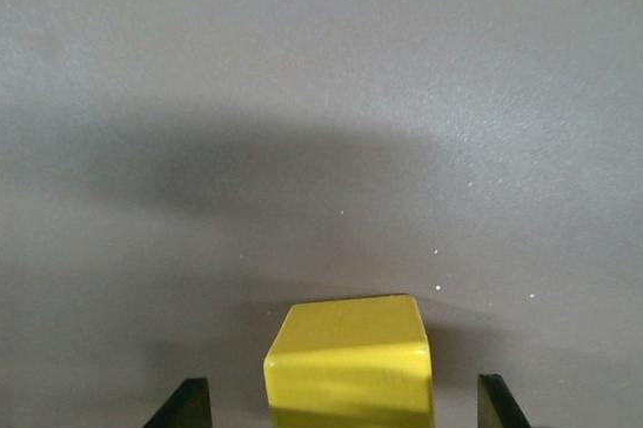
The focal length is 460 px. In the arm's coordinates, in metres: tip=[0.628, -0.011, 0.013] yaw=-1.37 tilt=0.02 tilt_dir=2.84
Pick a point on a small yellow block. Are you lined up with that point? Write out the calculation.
Small yellow block: at (346, 362)
Going straight down, the gripper lands at: (344, 386)
Error right in the picture ~ 0.003 m
Error up in the picture ~ 0.023 m
Picture right, in the arm's axes = (cos(yaw), sin(yaw)) = (cos(-1.37), sin(-1.37)) = (0.199, -0.980)
Picture up, in the arm's axes = (-sin(yaw), cos(yaw)) = (0.980, 0.199)
Move = error right * picture right + error up * picture up = 0.003 * (0.199, -0.980) + 0.023 * (0.980, 0.199) = (0.023, 0.002) m
Goal = tip + move = (0.628, -0.011) + (0.023, 0.002) = (0.651, -0.009) m
Distance to move = sqrt(0.023**2 + 0.002**2) = 0.023 m
Lined up (within 0.02 m)? 0.023 >= 0.02, so no
